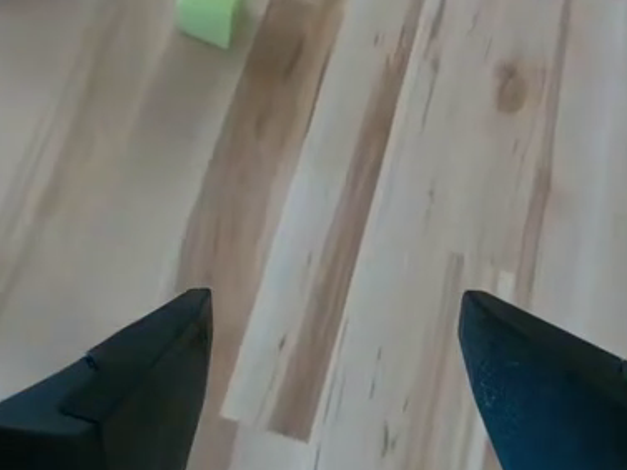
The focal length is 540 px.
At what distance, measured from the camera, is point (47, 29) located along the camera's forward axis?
273 mm

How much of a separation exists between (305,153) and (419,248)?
0.08 metres

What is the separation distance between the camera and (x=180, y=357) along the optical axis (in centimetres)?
8.1

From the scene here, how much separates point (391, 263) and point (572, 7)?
21.2 centimetres

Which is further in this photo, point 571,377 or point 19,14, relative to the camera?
point 19,14

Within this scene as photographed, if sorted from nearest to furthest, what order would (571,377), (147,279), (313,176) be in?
(571,377), (147,279), (313,176)

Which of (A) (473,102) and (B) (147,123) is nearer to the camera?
(B) (147,123)

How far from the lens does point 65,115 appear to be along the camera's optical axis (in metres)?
0.27

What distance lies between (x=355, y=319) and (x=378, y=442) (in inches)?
2.33

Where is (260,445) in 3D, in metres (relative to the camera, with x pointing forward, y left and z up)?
(0.250, 0.025, -0.098)

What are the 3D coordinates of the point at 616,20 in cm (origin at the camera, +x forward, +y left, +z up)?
(34.7, -19.5, 13.8)

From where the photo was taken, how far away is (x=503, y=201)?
0.30m

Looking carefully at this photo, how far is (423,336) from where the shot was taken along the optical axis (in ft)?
0.91

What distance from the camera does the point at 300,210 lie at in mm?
278

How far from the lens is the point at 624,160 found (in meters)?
0.32

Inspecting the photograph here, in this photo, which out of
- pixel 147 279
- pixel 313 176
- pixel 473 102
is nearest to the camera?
pixel 147 279

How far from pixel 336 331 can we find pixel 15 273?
6.06 inches

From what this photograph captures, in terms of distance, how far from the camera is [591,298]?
0.30m

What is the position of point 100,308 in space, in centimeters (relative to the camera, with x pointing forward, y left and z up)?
(24.9, 9.9, -3.4)

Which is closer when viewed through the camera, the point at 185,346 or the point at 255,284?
the point at 185,346

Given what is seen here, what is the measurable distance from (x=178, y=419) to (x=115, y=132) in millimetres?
218

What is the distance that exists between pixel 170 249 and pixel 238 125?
0.07m

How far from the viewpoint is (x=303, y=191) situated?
280 mm
